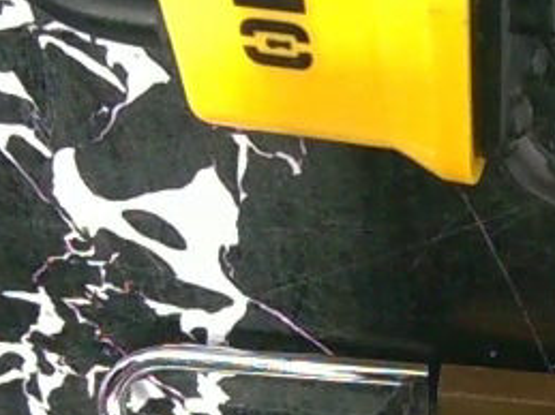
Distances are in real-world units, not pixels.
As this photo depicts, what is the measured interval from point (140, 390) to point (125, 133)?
0.050 meters

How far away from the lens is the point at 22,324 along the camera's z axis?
168mm

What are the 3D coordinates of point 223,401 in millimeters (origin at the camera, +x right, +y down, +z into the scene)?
(-9, 33, 165)

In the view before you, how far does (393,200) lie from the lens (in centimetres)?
13.4

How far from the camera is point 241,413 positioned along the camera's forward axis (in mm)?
165

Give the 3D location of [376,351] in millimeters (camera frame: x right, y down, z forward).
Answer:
(16, 23, 150)

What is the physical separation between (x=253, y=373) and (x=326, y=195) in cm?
3.9

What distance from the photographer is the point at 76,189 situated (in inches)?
5.88

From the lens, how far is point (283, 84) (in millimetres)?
102

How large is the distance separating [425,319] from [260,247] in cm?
2.7

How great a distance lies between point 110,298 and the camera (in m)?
0.159

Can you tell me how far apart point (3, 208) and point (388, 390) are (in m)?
0.065

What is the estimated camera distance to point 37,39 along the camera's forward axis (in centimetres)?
13.8

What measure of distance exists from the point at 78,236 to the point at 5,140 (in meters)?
0.017

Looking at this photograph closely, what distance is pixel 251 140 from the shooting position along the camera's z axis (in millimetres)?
136

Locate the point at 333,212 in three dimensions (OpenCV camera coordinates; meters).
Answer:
(0.008, 0.001, 0.139)

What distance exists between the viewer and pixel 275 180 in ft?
0.454
